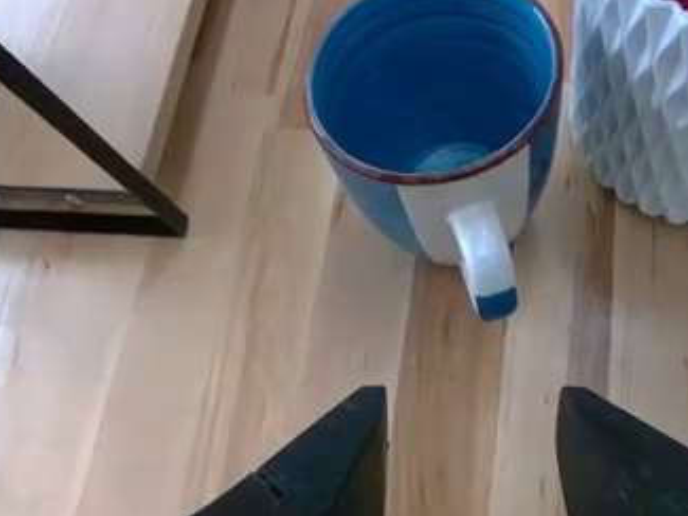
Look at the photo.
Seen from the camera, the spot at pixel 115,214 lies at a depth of 36.6 cm.
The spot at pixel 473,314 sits 29.7 cm from the camera.
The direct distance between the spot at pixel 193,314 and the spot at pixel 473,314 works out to 13.2 cm.
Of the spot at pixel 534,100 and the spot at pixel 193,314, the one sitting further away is the spot at pixel 193,314.
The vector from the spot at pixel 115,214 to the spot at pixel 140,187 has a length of 6.1 cm.
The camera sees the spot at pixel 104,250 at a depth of 36.0 cm.
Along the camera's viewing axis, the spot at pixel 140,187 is 31.2 cm out.
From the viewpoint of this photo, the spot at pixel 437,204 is 22.2 cm away.
